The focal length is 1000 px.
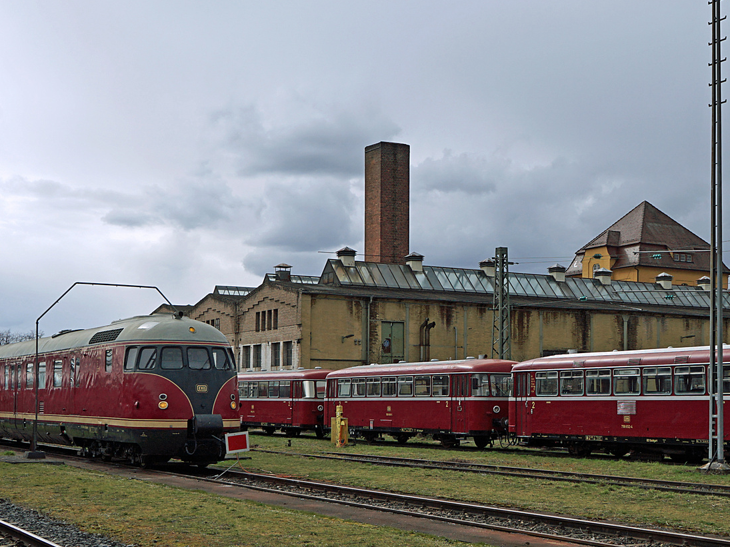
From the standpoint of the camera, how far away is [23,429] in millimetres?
30374

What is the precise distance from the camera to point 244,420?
49034 millimetres

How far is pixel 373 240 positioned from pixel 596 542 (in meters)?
55.0

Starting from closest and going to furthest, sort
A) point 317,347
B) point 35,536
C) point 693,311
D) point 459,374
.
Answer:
point 35,536 < point 459,374 < point 317,347 < point 693,311

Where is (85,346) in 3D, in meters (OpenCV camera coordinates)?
(-6.98, 1.84, 25.29)

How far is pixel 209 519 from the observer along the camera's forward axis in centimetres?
1438

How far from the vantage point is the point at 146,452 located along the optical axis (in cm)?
2244

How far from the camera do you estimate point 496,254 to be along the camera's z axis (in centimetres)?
3822

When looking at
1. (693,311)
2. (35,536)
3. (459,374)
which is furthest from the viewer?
(693,311)

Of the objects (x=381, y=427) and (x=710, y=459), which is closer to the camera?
(x=710, y=459)

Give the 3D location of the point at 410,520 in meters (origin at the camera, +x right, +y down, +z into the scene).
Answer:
(0.68, 3.71, 15.03)

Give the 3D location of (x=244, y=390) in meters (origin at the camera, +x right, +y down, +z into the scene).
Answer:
(-5.87, 5.70, 49.13)

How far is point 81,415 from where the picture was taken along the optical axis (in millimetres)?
25387

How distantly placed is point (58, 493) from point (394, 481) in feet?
22.0

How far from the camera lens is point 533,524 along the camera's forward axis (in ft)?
47.7

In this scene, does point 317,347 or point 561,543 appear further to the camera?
point 317,347

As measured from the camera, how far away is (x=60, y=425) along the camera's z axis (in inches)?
1066

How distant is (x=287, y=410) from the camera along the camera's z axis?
44384 millimetres

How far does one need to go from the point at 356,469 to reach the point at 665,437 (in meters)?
8.28

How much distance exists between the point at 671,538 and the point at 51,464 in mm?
16832

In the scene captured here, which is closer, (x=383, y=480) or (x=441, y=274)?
(x=383, y=480)

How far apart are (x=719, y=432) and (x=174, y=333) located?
1277 cm

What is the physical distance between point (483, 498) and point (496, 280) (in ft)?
70.4
